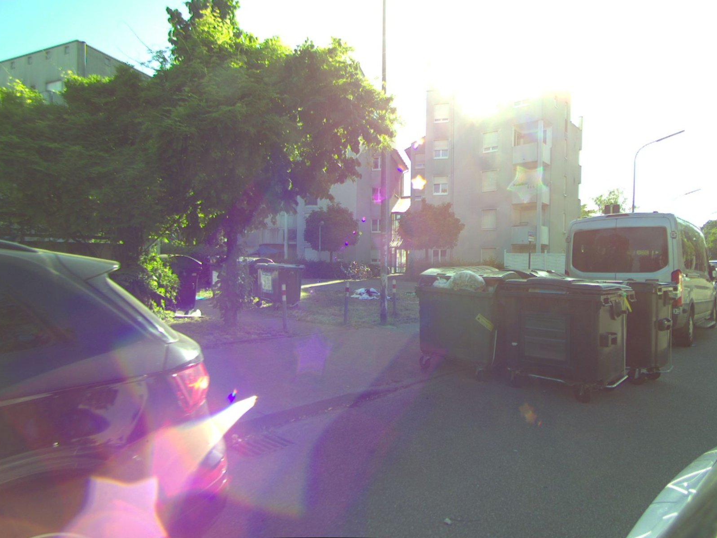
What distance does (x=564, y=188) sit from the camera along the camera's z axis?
34.0m

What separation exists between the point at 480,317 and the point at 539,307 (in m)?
0.74

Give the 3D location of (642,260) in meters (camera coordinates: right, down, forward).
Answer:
(5.26, -0.16, 8.71)

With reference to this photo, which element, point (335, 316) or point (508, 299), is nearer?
point (508, 299)

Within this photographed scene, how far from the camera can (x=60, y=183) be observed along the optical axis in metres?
6.54

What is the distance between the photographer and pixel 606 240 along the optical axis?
916cm

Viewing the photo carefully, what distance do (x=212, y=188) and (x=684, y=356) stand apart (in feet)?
26.6

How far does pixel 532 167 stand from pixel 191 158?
30.5m

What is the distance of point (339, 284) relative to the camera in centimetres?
2222

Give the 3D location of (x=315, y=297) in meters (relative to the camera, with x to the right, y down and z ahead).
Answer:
(-1.50, 0.97, 15.36)

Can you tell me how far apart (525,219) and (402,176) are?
16344mm

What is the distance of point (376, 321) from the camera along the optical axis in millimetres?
9850

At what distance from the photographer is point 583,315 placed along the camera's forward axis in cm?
517

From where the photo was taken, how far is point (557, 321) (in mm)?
5363

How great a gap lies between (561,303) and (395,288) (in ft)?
19.5

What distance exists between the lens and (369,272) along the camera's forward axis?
105 feet

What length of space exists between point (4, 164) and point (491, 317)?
7.06m

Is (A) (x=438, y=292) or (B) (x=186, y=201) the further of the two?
(B) (x=186, y=201)

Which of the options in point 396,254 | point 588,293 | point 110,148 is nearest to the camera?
point 588,293

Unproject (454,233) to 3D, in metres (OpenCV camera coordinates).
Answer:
(6.05, -2.17, 28.88)

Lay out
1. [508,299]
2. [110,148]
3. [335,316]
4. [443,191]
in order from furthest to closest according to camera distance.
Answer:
1. [443,191]
2. [335,316]
3. [110,148]
4. [508,299]

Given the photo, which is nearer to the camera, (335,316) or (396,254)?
(335,316)

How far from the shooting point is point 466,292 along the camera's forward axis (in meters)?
6.08
